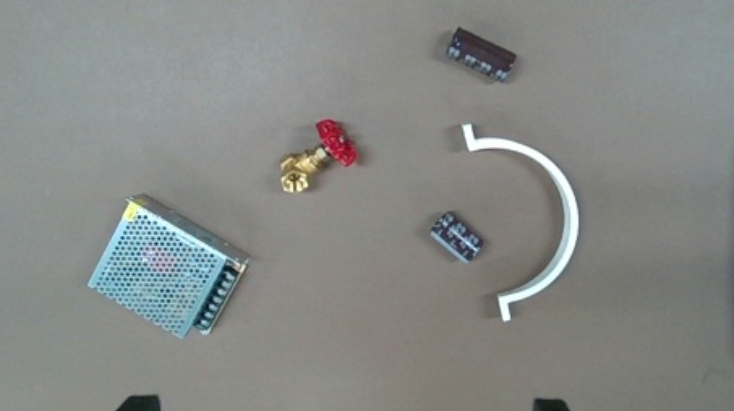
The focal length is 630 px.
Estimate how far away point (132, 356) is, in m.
0.67
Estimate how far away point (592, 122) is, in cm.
61.5
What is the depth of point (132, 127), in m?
0.63
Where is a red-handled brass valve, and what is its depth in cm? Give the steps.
Pixel: (300, 165)
Endpoints: (282, 171), (346, 136)
Size in pixels = √((346 − 282)² + (171 − 136)²) = 73 px
Actual size ≈ 7.2 cm
Distance from the camera = focal length × actual size / size in pixels = 630 × 7.2 / 73 = 62.1 cm
